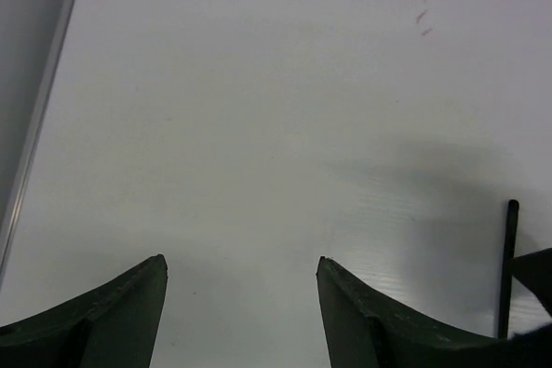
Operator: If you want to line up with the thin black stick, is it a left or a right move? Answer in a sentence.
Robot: I'm going with right.
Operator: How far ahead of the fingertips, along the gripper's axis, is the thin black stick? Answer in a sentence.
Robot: The thin black stick is 12.7 cm ahead.
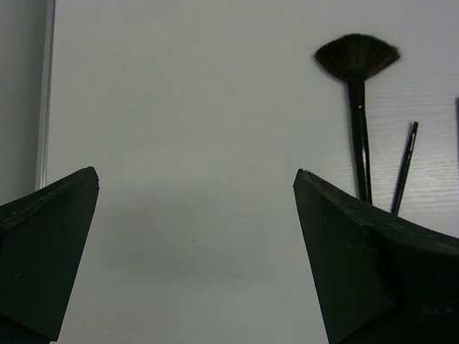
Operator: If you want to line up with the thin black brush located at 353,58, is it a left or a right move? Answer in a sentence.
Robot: I'm going with right.
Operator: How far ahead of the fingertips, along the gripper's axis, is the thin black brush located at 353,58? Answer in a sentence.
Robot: The thin black brush located at 353,58 is 19.7 cm ahead.
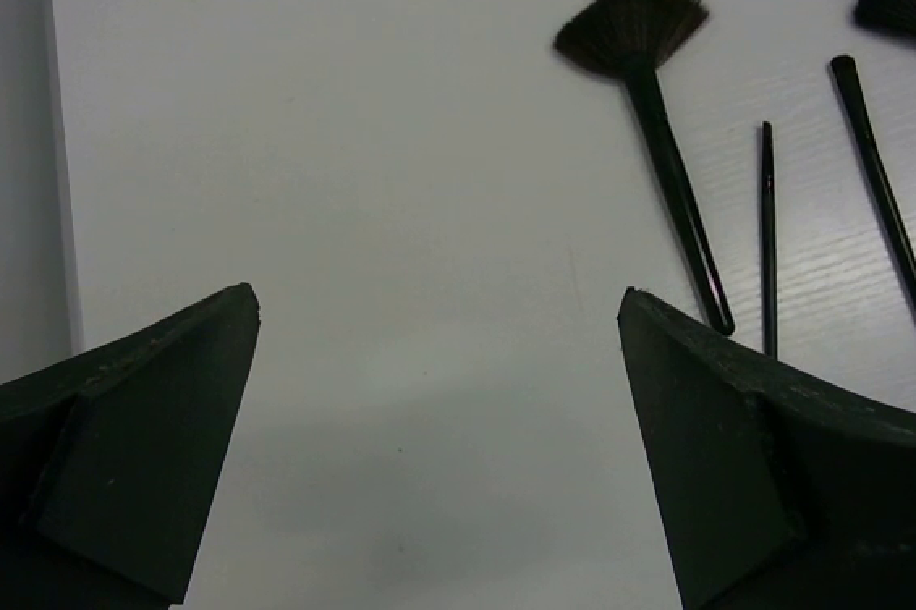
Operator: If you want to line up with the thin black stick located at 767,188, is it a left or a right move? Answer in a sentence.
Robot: I'm going with right.
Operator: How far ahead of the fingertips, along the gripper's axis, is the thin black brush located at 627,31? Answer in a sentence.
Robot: The thin black brush located at 627,31 is 21.3 cm ahead.
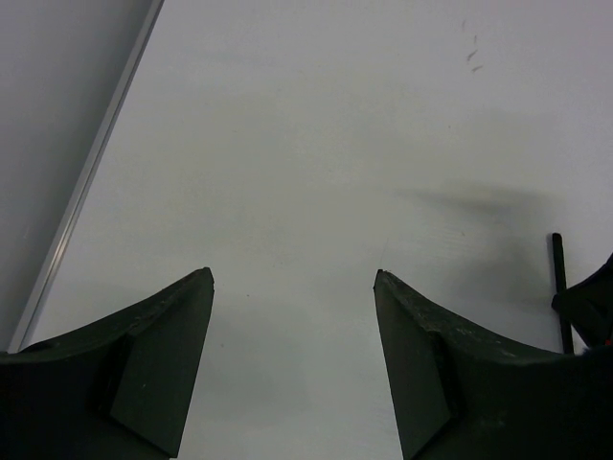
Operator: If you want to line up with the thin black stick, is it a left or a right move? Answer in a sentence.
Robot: I'm going with right.
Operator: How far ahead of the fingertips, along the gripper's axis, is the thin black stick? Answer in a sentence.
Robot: The thin black stick is 12.5 cm ahead.
